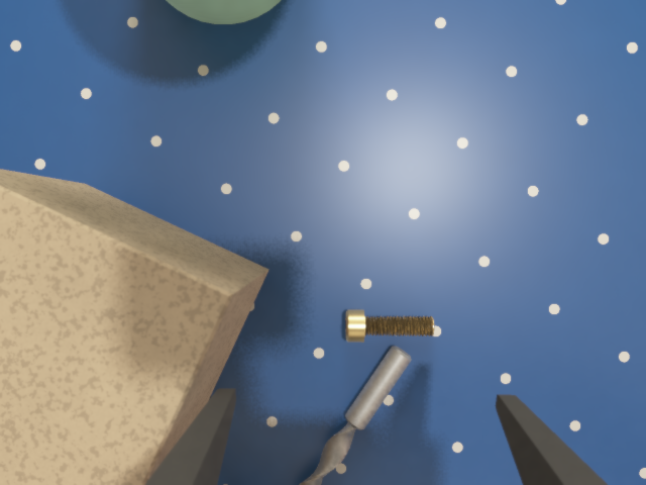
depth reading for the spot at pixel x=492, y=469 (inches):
8.3
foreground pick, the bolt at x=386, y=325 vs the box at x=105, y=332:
box
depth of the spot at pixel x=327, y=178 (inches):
8.2
